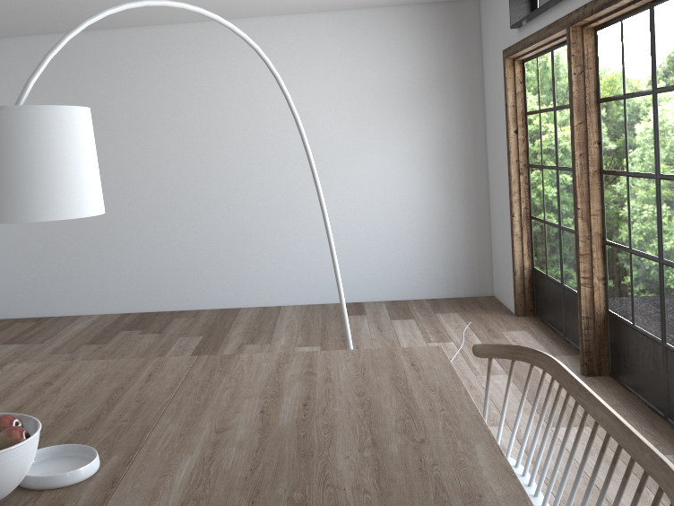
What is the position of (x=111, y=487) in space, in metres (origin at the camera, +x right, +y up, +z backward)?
(-0.54, -0.56, -1.89)

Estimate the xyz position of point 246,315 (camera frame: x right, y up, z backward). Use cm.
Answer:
(-86, -59, -752)

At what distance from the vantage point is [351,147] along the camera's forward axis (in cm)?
770

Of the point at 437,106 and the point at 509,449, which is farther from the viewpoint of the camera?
the point at 437,106

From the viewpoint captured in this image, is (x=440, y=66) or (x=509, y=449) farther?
(x=440, y=66)

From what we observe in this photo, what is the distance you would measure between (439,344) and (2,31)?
195 inches

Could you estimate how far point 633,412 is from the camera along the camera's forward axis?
14.9 ft

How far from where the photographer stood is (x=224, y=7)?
22.7 ft

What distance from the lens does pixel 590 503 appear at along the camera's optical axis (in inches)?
136

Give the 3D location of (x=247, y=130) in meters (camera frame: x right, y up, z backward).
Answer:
(-0.87, 1.20, -7.67)

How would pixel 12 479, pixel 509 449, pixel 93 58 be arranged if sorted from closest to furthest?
1. pixel 12 479
2. pixel 509 449
3. pixel 93 58

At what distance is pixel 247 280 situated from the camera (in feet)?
25.8

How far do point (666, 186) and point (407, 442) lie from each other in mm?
2599

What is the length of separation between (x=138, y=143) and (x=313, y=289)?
7.41 ft

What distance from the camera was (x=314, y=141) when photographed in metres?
7.69

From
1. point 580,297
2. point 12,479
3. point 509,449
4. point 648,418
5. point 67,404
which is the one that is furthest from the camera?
point 580,297

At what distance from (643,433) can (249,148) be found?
463 cm

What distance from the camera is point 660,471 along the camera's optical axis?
1.81 meters

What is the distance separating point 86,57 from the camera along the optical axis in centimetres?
755

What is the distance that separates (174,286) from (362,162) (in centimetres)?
224

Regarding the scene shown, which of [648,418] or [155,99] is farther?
[155,99]

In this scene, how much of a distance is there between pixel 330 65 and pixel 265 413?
224 inches

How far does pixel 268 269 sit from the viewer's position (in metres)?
7.85
